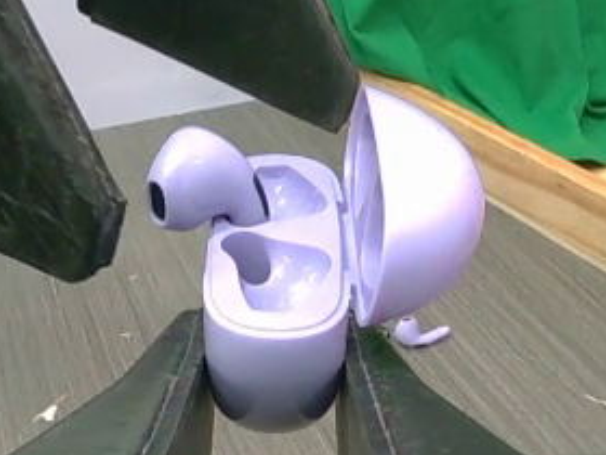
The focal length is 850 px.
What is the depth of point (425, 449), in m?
0.086
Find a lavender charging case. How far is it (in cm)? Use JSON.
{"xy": [373, 243], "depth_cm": 11.3}
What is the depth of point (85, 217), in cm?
10.8
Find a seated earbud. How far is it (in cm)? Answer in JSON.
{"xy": [200, 178], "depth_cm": 12.3}
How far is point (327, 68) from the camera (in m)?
0.185
